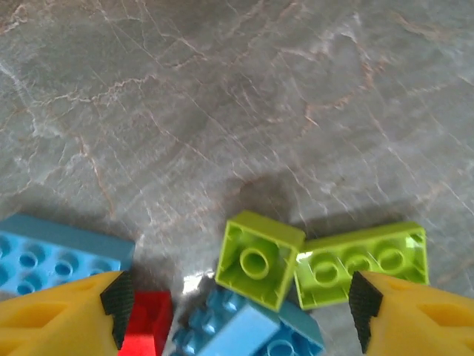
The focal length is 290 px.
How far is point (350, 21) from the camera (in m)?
0.125
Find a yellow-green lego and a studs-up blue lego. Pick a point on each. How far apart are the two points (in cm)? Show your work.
Yellow-green lego: at (261, 248), depth ≈ 12.6 cm
Studs-up blue lego: at (45, 254), depth ≈ 13.4 cm
Offset across the image ≈ 10.0 cm
Depth offset = 13.4 - 12.6 = 0.8 cm
Distance = √(offset across the image² + depth offset²) = √(10.0² + 0.8²) = 10.0 cm
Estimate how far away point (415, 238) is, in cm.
13.8
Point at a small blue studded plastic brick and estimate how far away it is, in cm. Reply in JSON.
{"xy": [232, 326], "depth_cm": 12.8}
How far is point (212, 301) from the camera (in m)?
0.148
